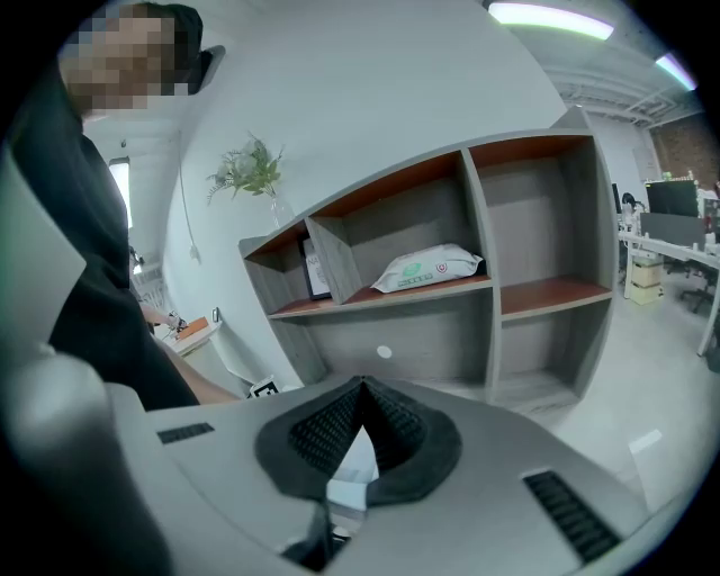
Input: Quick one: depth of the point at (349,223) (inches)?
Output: 17.4
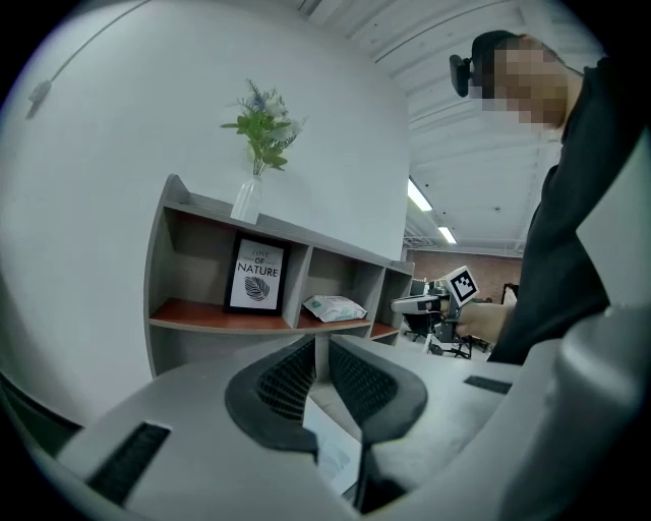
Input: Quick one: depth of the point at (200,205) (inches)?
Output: 12.1
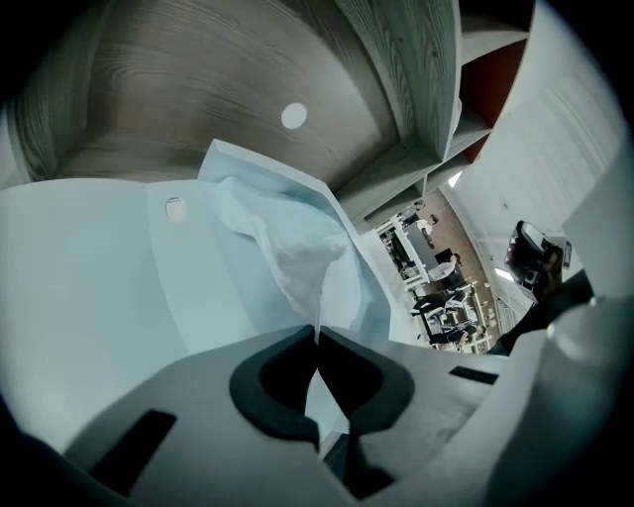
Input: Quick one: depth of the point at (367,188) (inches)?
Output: 17.4
